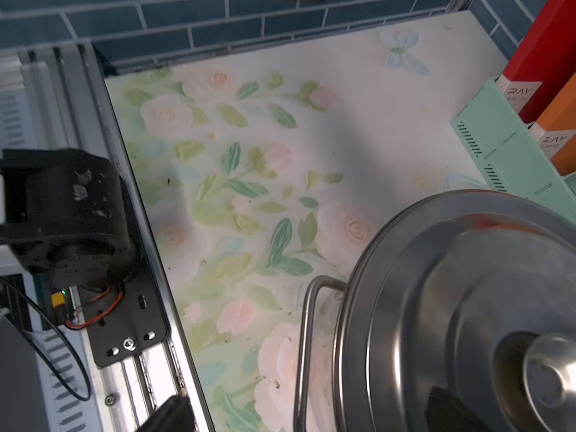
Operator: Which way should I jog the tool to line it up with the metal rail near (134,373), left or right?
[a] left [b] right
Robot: a
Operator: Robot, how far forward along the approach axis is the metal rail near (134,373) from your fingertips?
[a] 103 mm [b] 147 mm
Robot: b
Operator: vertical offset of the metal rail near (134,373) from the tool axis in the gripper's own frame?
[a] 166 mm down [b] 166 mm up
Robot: a
